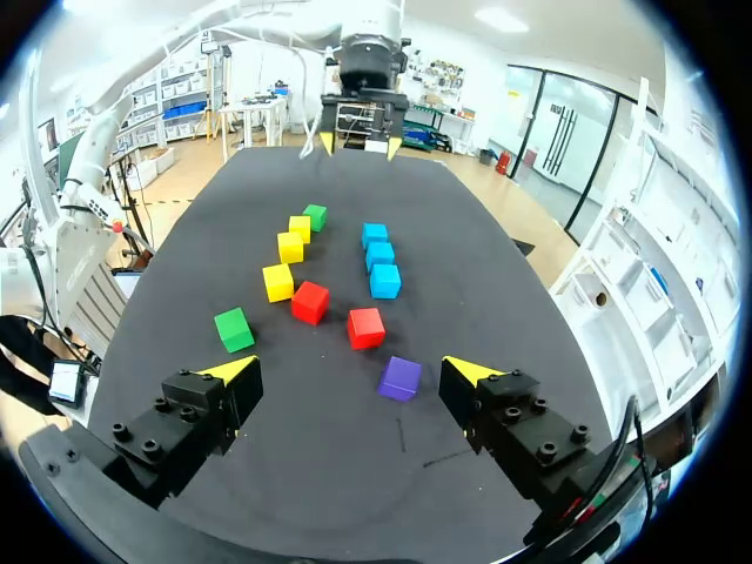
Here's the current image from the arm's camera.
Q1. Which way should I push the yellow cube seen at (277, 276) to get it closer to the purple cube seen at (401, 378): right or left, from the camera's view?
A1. Right

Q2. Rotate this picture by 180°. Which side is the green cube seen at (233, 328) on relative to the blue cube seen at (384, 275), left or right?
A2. Right

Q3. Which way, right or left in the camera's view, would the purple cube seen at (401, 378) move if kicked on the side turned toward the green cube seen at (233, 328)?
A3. Right

